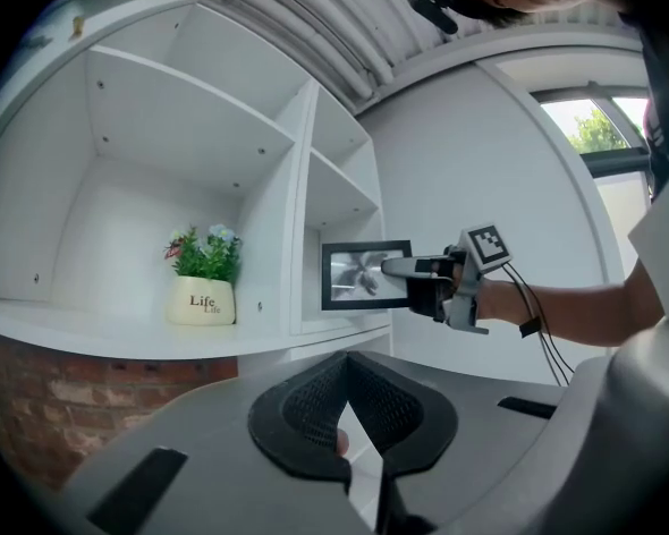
the spot at pixel (186, 235) depth value = 24.9 centimetres.
the spot at pixel (378, 249) depth value = 28.3 centimetres.
the spot at pixel (365, 317) depth value = 32.5 centimetres.
